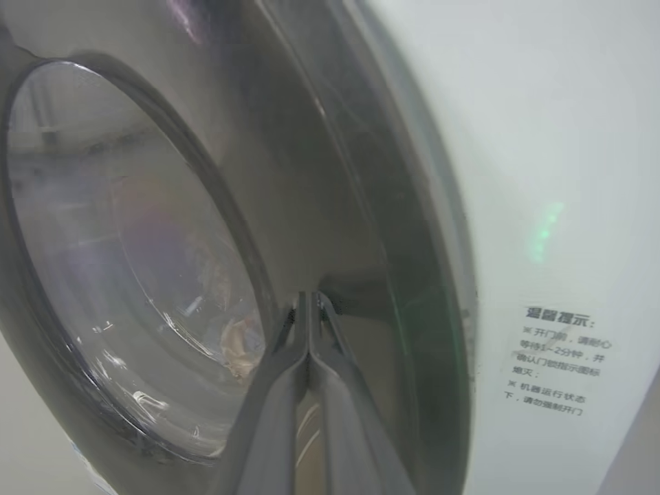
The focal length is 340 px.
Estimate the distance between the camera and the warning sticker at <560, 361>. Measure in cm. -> Approximately 12.6 cm.
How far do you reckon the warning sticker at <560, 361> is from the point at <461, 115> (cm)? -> About 9.4 cm, straight-line.
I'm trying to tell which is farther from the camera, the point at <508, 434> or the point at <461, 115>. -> the point at <508, 434>
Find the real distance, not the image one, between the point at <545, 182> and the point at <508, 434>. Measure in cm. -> Close to 10.6 cm.
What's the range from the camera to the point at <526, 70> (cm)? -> The point at <526, 70> sits about 10.0 cm away.
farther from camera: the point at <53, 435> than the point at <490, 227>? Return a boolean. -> true
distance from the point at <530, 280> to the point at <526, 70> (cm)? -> My estimate is 6.7 cm.
